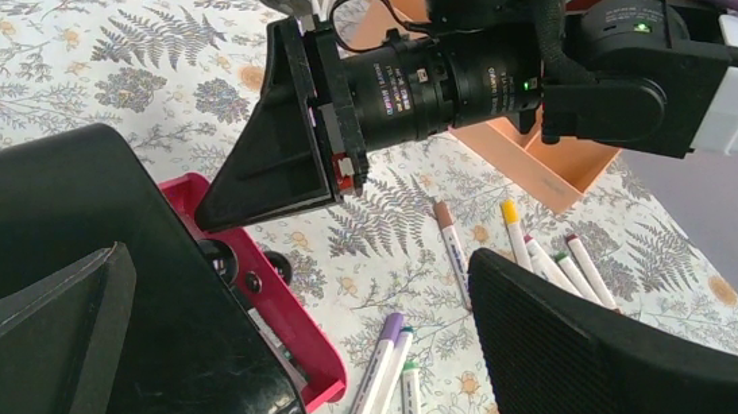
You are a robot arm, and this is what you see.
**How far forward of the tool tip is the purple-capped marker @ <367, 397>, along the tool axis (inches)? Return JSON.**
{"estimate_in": 3.0}

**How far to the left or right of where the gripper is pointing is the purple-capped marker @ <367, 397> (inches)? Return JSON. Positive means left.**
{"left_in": -2.0}

